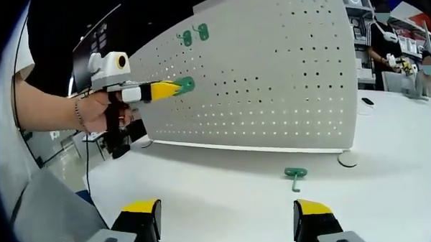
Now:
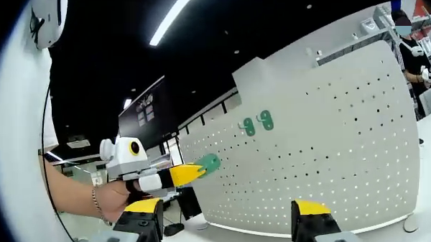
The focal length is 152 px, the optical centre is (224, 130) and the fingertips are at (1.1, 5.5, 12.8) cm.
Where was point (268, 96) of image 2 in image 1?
[209, 13]
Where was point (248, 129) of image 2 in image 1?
[186, 40]
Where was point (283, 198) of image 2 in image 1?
[224, 114]
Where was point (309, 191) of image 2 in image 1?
[250, 109]
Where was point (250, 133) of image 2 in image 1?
[187, 43]
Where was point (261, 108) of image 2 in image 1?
[200, 21]
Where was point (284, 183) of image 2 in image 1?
[225, 98]
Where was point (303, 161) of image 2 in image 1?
[244, 77]
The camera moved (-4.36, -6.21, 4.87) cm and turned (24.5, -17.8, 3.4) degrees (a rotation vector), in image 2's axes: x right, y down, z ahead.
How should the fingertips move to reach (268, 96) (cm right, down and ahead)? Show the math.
Match in image 1: (209, 13)
Lens distortion: too large to triangulate
Depth ≈ 31.7 cm
Right of the camera ≈ 9.5 cm
Down from the camera ≈ -7.5 cm
From the fingertips = (right, down, depth) − fingertips = (9.5, -7.5, 31.7) − (1.1, 5.5, 12.8) = (8.4, -13.0, 18.9) cm
Between the fingers? no
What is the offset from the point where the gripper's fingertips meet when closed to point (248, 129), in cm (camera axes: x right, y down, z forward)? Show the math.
Match in image 1: (186, 40)
Lens distortion: too large to triangulate
Depth ≈ 36.5 cm
Right of the camera ≈ 5.6 cm
Down from the camera ≈ -0.3 cm
From the fingertips = (right, down, depth) − fingertips = (5.6, -0.3, 36.5) − (1.1, 5.5, 12.8) = (4.5, -5.8, 23.7) cm
Between the fingers? no
